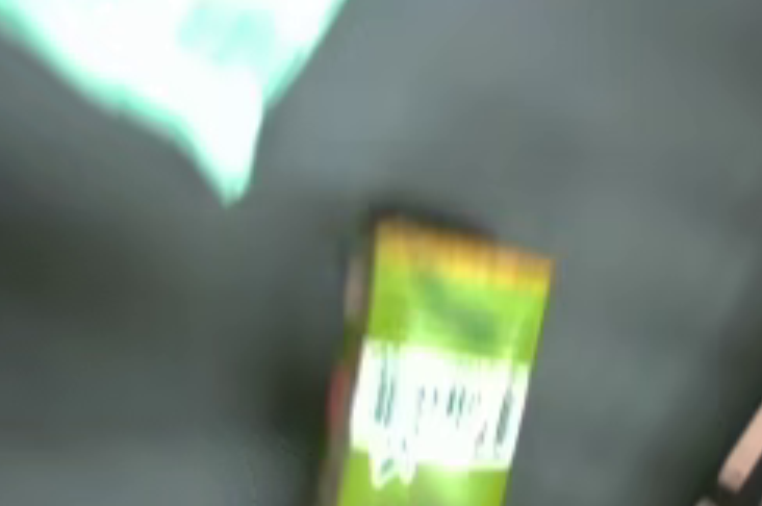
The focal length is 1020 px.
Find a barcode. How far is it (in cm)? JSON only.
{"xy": [438, 401], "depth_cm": 21.5}
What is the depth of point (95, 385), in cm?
25.5
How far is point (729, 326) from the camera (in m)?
0.285
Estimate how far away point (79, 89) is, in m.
0.242
